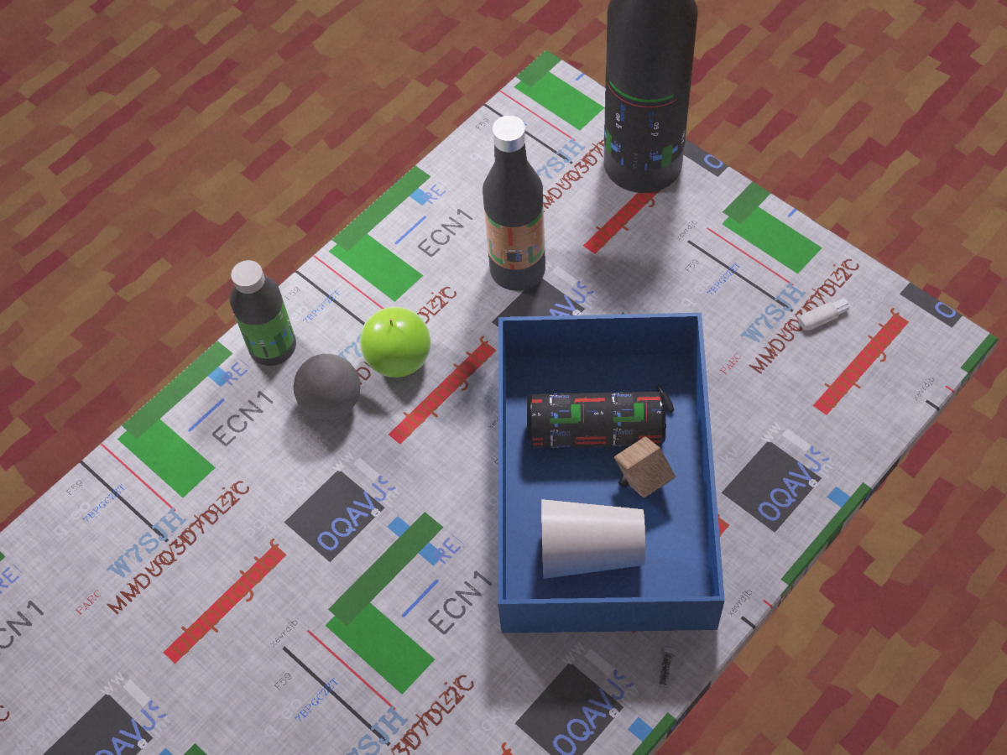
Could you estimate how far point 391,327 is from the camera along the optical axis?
1.433m

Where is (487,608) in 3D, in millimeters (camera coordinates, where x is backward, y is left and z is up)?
(-1352, 15, -217)

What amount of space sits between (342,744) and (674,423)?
1.469ft

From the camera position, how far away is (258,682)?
52.22 inches

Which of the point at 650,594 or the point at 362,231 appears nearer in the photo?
the point at 650,594

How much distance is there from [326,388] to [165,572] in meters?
0.234

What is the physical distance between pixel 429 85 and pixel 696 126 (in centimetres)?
54.2

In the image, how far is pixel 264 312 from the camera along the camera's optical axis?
141.4cm

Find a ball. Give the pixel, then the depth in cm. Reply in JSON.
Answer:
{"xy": [326, 387], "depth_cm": 140.8}

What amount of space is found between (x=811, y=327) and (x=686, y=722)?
3.152 ft

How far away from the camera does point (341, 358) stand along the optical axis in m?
1.433

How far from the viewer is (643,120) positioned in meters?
1.478

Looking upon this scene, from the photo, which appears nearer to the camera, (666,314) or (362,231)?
(666,314)

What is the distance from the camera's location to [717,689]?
226.2 centimetres

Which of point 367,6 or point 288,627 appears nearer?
point 288,627

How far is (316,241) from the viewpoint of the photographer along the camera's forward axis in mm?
2726

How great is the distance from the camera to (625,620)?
4.298 ft

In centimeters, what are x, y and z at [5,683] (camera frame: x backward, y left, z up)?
(-133.7, 46.2, -28.4)
